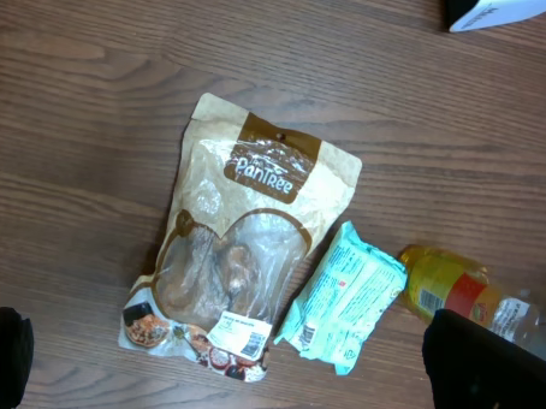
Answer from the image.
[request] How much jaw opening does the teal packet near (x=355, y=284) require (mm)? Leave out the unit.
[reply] 71
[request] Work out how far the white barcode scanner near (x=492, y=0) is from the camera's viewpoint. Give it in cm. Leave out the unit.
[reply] 29.3
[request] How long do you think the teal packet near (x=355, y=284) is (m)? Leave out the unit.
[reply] 0.115
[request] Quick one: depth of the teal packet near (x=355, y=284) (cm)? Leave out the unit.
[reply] 33.6
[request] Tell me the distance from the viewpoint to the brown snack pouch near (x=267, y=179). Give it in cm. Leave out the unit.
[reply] 33.2
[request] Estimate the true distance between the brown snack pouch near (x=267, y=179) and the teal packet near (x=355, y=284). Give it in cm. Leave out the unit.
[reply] 11.8
